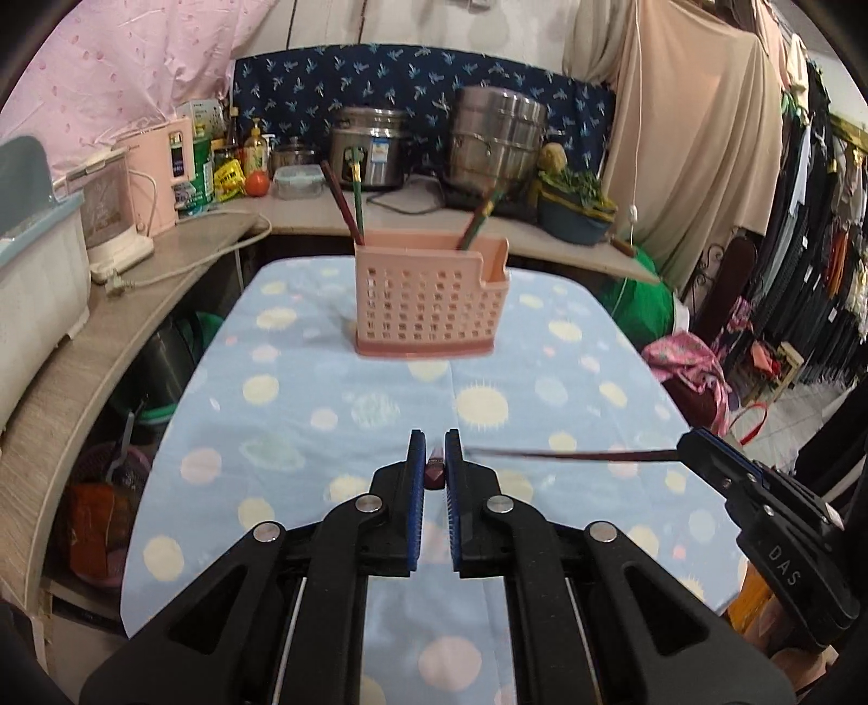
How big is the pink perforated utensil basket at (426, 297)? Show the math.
Real size ~ 17.9 cm
Opposite edges: (356, 294), (506, 294)
Size in the image = 506 - 356 = 150 px
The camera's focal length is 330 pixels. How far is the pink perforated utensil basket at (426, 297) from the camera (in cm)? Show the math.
Distance from the camera = focal length * real size / size in the image = 330 * 17.9 / 150 = 39.4 cm
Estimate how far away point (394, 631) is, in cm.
18.5
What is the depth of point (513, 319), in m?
0.530
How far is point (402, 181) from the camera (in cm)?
96.0
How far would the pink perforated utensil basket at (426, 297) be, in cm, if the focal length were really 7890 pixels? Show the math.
Distance from the camera = focal length * real size / size in the image = 7890 * 17.9 / 150 = 941.5 cm
